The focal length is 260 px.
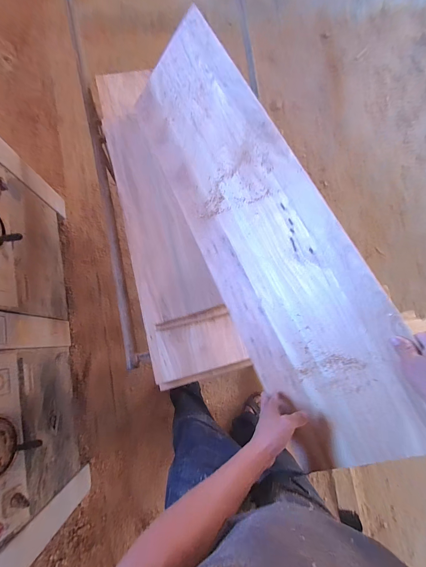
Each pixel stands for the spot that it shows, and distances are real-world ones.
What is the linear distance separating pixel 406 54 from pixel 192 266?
212.9cm

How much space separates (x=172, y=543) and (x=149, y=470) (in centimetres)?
112.1

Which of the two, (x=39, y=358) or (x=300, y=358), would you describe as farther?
(x=39, y=358)

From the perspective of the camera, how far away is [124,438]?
1.22 metres

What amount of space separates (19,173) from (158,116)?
0.68 metres

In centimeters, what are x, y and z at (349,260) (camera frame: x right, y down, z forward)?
(26.0, -4.1, 49.1)

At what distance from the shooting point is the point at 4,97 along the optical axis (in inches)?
62.42

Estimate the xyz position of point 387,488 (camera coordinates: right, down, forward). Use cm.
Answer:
(85.6, 101.2, 114.9)

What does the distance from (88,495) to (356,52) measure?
2874mm

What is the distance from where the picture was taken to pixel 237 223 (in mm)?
658

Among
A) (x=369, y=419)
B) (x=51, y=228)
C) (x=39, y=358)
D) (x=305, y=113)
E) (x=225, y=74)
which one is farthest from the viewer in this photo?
(x=305, y=113)

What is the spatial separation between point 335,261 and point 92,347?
1224mm

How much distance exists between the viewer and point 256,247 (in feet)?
2.04

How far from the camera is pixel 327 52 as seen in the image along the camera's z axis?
170.6 cm

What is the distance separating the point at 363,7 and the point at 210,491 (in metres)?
2.52

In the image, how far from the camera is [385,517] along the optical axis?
1128 millimetres

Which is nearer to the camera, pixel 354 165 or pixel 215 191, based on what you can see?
pixel 215 191

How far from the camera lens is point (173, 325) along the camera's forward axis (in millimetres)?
679

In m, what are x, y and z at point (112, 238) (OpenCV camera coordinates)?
(-0.320, -0.136, 0.868)

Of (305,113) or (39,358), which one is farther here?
(305,113)

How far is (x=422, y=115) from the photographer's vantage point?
5.223ft

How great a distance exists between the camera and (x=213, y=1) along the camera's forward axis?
167.5 cm

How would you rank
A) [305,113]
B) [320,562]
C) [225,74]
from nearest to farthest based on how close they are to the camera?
[320,562], [225,74], [305,113]
